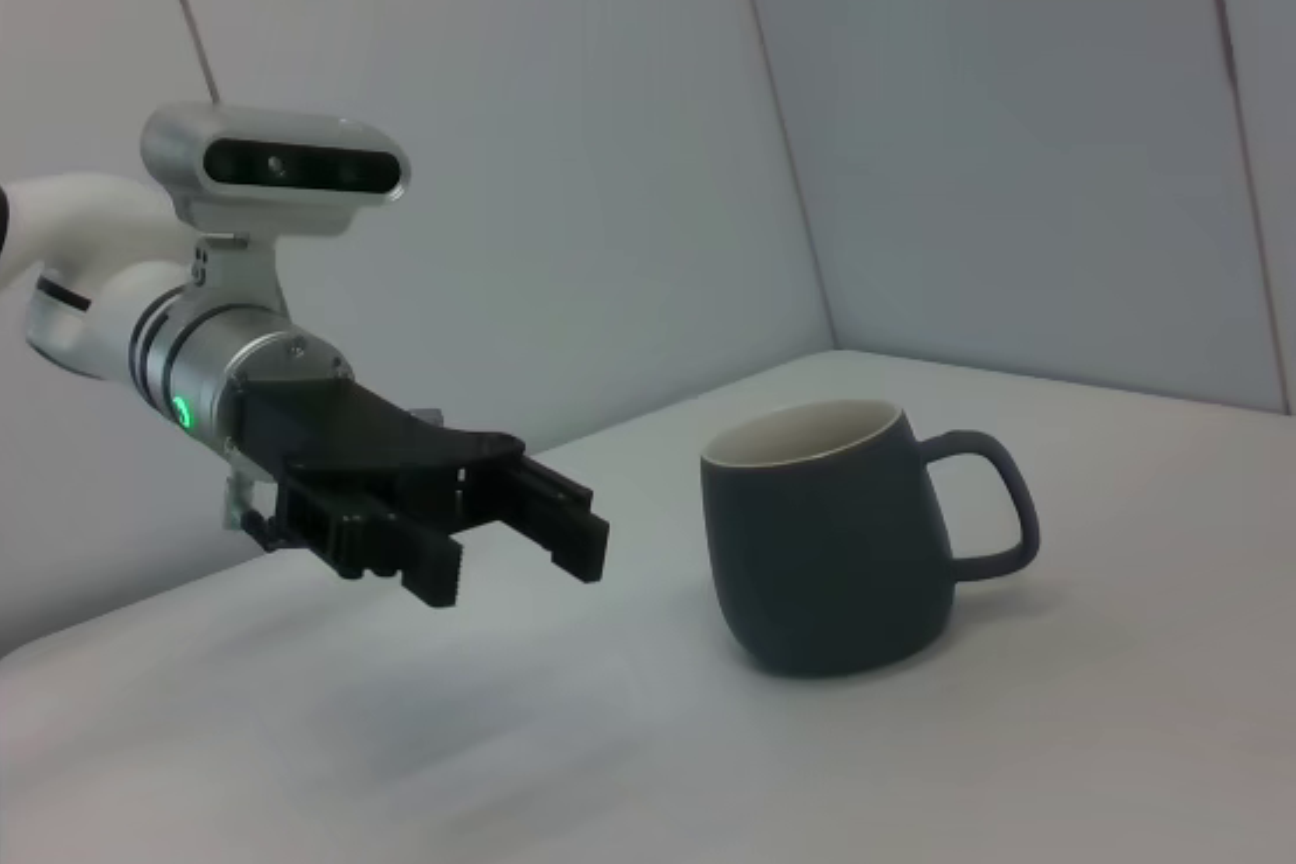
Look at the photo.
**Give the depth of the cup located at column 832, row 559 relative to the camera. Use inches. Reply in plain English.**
In camera coordinates, the cup located at column 832, row 559 has a depth of 20.6 in.

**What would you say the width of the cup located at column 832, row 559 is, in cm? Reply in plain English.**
For the cup located at column 832, row 559, the width is 13.2 cm.

